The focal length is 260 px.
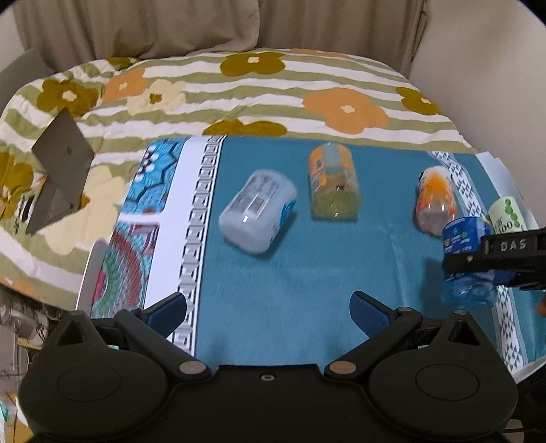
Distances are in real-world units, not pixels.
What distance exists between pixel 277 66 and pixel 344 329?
3.120ft

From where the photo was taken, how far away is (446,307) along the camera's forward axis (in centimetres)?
25.0

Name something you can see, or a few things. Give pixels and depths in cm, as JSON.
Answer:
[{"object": "teal cloth", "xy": [307, 273], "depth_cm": 27.4}]

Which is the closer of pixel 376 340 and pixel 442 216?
pixel 376 340

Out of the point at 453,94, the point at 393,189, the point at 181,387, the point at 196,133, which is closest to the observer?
the point at 181,387

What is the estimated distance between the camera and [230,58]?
865mm

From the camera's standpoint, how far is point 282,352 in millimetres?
232

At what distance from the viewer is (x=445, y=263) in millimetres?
203

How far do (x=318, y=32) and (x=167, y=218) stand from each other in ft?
4.251

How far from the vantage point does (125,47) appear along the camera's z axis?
0.936 m

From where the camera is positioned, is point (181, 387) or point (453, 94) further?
point (453, 94)

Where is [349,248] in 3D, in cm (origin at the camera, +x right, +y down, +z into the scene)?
(9.6, 1.4, 28.8)

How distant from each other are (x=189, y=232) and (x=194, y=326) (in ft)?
0.368

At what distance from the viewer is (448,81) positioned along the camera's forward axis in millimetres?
754

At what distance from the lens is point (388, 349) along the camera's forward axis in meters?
0.067

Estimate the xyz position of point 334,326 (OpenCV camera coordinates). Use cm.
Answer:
(6.9, 9.3, 24.5)

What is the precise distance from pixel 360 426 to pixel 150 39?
5.175 ft

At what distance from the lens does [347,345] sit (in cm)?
23.5
